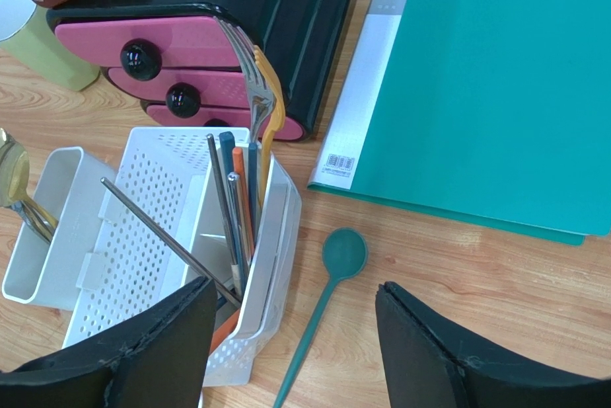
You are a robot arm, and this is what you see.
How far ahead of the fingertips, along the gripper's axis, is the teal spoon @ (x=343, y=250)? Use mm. around 148 millimetres
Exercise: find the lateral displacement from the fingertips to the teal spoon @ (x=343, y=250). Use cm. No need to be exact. right 4 centimetres
